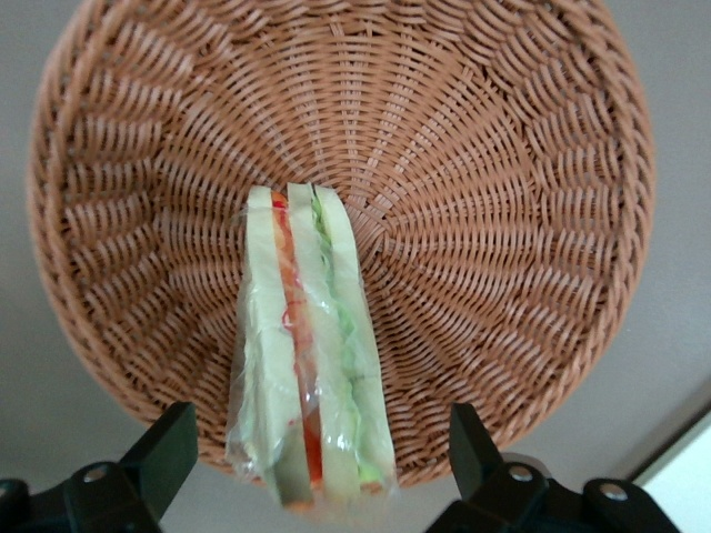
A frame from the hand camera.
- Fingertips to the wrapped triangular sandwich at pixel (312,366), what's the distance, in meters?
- Distance is 0.017 m.
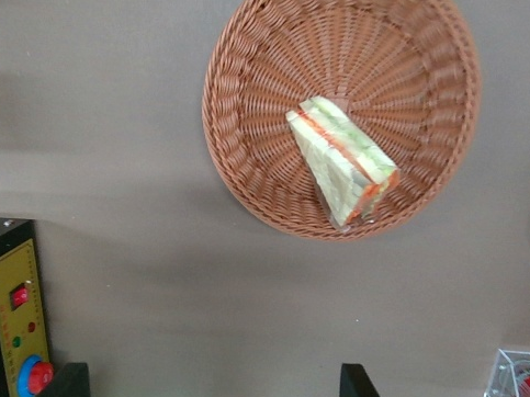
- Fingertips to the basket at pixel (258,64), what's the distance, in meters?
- Distance is 0.408 m.
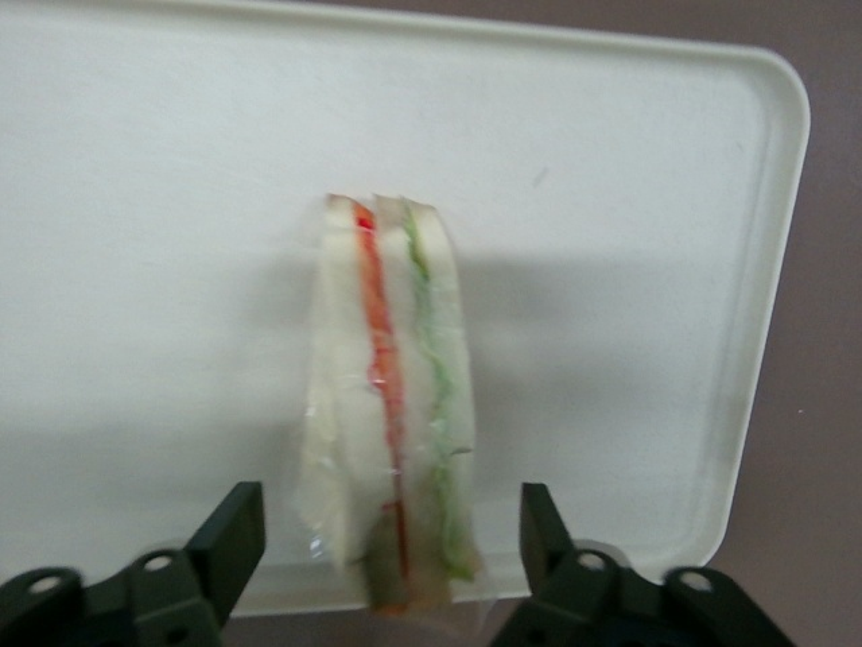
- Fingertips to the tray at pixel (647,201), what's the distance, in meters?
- Distance is 0.173 m.
